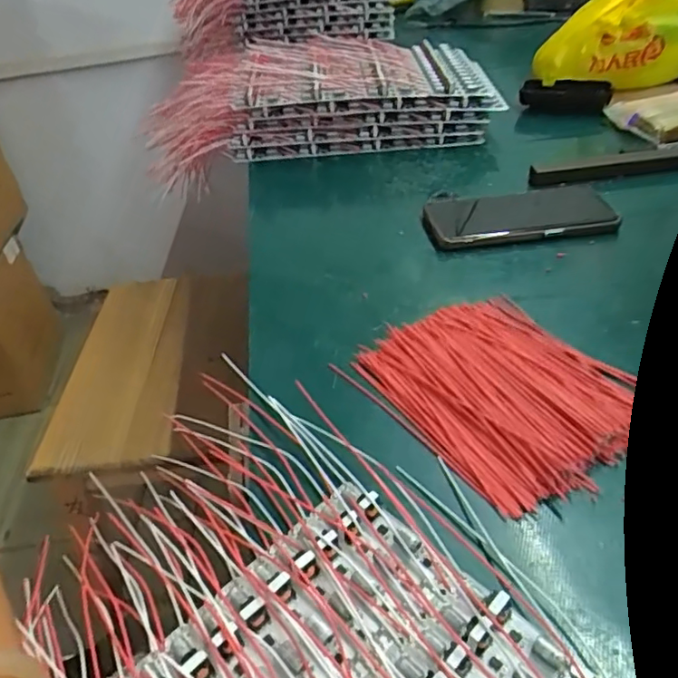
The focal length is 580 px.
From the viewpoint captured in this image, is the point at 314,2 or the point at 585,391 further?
the point at 314,2

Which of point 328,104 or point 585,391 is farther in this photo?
point 328,104

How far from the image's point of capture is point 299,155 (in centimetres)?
68.0

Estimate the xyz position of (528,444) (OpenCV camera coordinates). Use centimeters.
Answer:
(10.4, 5.8, 31.6)

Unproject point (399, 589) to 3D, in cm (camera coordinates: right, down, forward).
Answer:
(2.8, 11.5, 26.6)

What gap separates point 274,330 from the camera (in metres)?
0.418

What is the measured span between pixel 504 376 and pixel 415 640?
0.167m

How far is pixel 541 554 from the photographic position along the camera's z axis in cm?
28.2

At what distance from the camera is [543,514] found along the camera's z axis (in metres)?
0.299

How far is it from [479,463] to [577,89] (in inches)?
22.41

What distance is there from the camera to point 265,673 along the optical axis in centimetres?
23.9

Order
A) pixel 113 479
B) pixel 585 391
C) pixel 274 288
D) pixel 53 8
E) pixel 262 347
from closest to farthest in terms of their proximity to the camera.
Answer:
pixel 585 391
pixel 262 347
pixel 274 288
pixel 113 479
pixel 53 8

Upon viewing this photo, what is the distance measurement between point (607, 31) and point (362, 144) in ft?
1.074

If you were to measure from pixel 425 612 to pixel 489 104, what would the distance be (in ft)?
1.808

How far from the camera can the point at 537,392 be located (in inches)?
13.57

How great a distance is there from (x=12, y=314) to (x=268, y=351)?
1.193 m

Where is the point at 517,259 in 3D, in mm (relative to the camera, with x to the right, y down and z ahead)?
(150, -67, 487)

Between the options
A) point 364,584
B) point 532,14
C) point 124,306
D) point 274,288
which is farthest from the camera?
point 532,14

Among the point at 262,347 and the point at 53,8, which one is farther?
the point at 53,8

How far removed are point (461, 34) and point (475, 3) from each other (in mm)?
89

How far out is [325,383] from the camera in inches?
14.95

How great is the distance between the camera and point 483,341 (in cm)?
38.3

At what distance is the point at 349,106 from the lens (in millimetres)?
647
